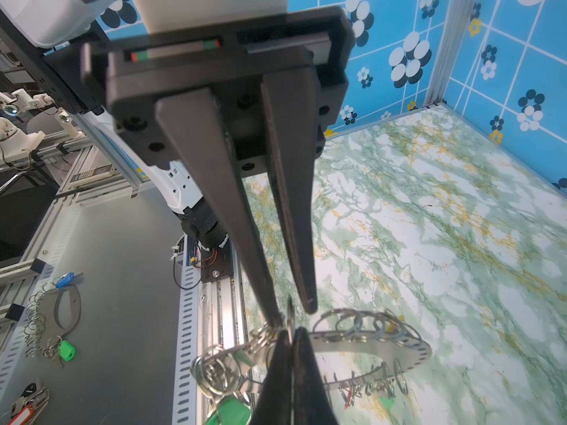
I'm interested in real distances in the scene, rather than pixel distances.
straight-line distance the point at [37, 376] to the point at [92, 323]:
10.9 centimeters
the point at [97, 55] distance from the point at [365, 42]:
73.9 centimeters
distance from camera to the point at [37, 376]:
47.9 centimeters
the point at [97, 55] depth:
8.1 centimeters
relative depth the point at [503, 116] wrt the point at [92, 323]:
8.1 centimeters
spatial distance the point at [503, 116] to the point at [325, 377]:
73.1 centimeters
